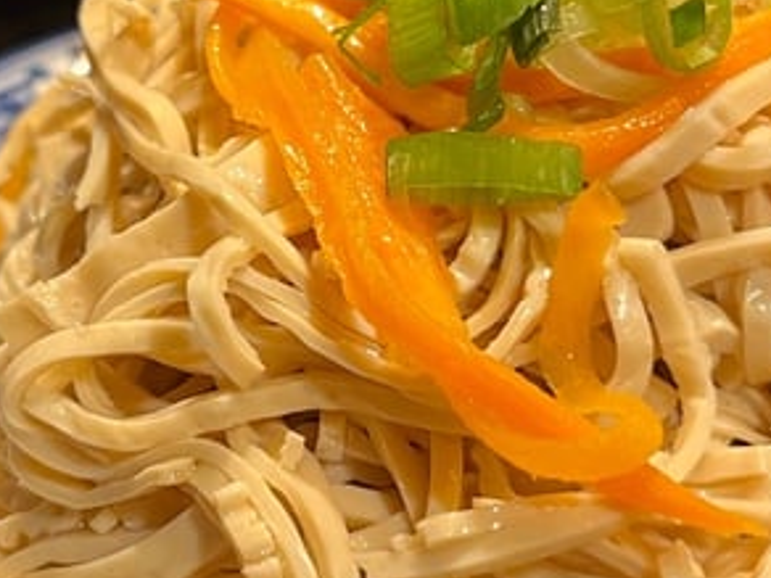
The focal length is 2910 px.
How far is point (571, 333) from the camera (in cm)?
25.7
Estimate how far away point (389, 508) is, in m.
0.263
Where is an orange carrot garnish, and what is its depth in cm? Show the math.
Location: (421, 278)
Opposite edges: (215, 25), (701, 526)
Span in pixels = √((701 - 215)² + (526 - 25)²) = 698 px
Actual span ≈ 6.2 cm
Depth = focal length × actual span / span in pixels = 2910 × 6.2 / 698 = 25.8 cm
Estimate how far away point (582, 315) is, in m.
0.257
